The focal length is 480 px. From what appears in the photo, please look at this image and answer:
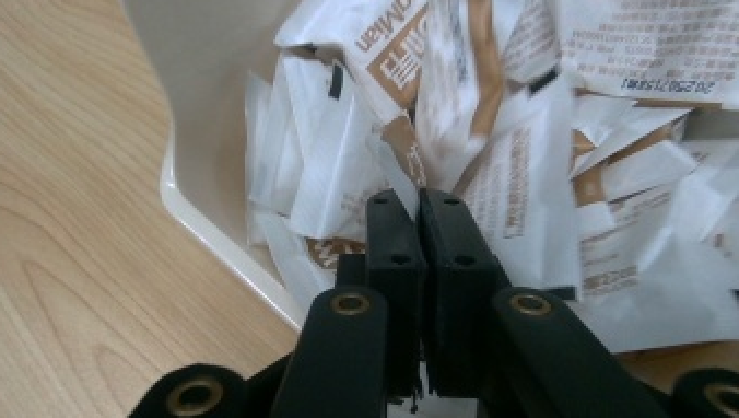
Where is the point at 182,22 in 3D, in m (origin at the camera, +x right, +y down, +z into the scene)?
(-0.045, -0.045, 0.114)

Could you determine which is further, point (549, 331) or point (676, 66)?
point (676, 66)

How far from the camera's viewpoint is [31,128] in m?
0.213

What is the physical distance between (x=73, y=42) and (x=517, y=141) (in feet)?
0.762

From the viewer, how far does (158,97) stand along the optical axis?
0.221 m

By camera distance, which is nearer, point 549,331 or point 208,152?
point 549,331

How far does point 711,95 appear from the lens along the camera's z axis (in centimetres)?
10.6

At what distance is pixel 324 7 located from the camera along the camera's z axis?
0.137m

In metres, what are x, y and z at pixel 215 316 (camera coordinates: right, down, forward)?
(-0.056, 0.039, 0.172)

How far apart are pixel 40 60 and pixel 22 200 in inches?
3.23

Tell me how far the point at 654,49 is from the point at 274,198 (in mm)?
103

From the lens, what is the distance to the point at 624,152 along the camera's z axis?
0.367ft

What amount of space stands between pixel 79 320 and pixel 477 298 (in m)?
0.157

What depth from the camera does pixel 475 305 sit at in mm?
78

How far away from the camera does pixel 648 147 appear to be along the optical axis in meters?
0.110

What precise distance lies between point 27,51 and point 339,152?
0.205 metres

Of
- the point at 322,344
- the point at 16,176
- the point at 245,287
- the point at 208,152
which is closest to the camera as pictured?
the point at 322,344

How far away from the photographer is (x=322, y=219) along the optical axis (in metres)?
0.129

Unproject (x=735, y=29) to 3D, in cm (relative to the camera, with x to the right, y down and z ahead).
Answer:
(8.0, -3.9, 10.4)

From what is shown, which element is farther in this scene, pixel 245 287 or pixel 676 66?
pixel 245 287

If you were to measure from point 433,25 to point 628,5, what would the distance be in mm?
48

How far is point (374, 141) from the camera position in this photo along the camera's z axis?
0.129 m

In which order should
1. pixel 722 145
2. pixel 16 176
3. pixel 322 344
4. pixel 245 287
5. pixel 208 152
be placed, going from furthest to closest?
pixel 16 176, pixel 245 287, pixel 208 152, pixel 722 145, pixel 322 344
